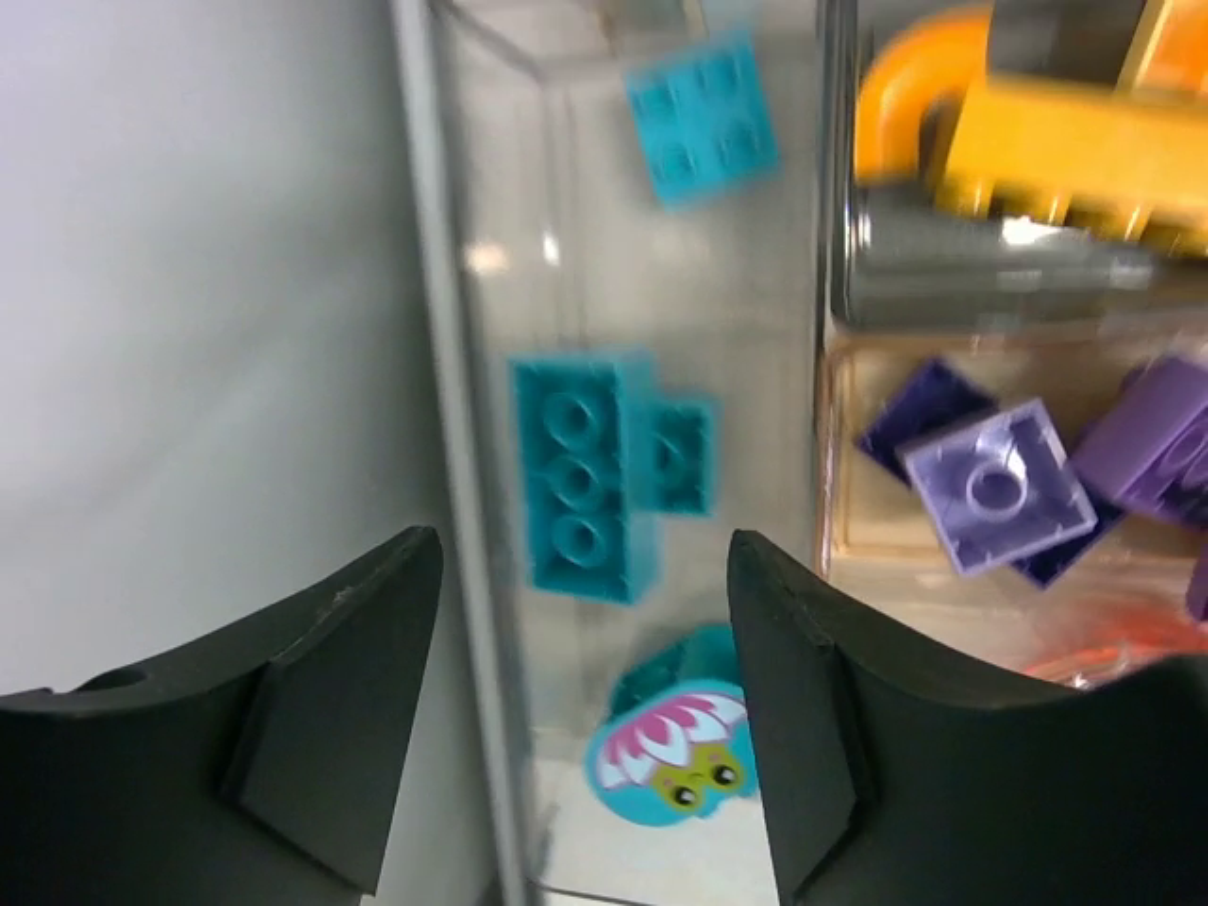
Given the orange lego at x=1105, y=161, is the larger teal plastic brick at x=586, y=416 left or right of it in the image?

left

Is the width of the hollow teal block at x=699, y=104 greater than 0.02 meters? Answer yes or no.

Yes.

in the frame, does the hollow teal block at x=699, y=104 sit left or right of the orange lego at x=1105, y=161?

left

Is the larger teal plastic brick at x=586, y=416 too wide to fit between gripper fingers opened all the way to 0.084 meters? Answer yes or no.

No.

